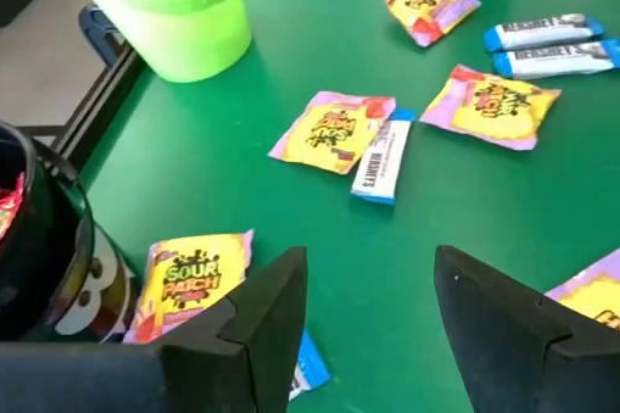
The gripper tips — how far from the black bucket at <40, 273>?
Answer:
167 millimetres.
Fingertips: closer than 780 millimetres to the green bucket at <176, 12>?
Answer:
yep
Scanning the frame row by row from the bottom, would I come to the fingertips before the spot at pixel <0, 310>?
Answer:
Nope.
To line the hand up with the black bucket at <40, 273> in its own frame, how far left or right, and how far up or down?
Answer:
Left: 150 millimetres, then down: 40 millimetres.
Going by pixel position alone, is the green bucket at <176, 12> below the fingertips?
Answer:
Nope.
